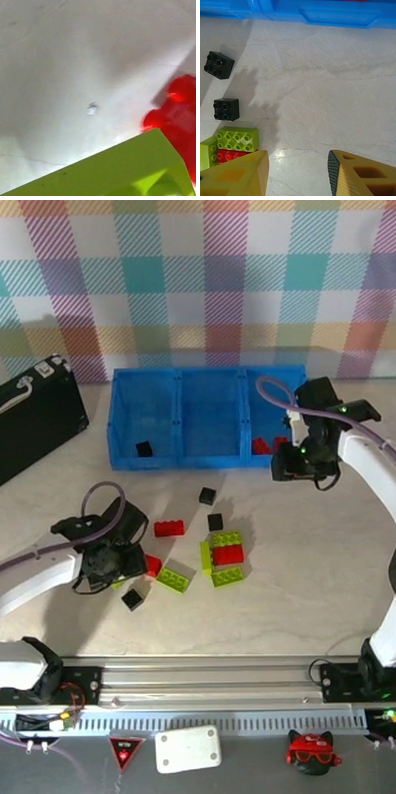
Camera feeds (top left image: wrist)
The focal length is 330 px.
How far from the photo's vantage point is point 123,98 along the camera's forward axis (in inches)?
5.31

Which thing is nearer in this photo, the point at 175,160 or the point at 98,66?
the point at 175,160

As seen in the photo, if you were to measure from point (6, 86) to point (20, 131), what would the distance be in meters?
0.019

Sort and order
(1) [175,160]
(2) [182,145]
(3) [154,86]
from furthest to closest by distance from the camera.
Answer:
(3) [154,86], (2) [182,145], (1) [175,160]

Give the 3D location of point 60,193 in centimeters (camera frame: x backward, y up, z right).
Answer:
(-8.3, -2.4, -0.9)

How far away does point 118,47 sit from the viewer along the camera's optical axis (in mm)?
130

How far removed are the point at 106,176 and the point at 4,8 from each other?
0.072 meters

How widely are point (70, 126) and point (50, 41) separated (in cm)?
3.5

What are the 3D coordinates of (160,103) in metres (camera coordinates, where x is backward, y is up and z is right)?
(-0.138, -0.002, 0.025)

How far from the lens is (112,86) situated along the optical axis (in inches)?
5.23

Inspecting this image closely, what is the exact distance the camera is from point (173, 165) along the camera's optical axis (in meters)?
0.081

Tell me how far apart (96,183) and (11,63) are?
6.2 cm

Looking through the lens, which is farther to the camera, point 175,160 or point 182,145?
point 182,145

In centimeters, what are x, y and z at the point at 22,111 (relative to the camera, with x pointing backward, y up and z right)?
(-12.9, -0.5, -3.0)

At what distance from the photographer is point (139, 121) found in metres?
0.139

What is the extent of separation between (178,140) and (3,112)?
65mm

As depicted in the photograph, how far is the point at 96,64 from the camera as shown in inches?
5.11

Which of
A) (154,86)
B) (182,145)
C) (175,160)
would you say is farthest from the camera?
(154,86)

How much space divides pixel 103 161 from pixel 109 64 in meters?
0.051

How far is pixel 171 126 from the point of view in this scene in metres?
0.119

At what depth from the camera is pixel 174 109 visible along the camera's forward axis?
0.412 ft

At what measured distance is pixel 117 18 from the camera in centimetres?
12.7
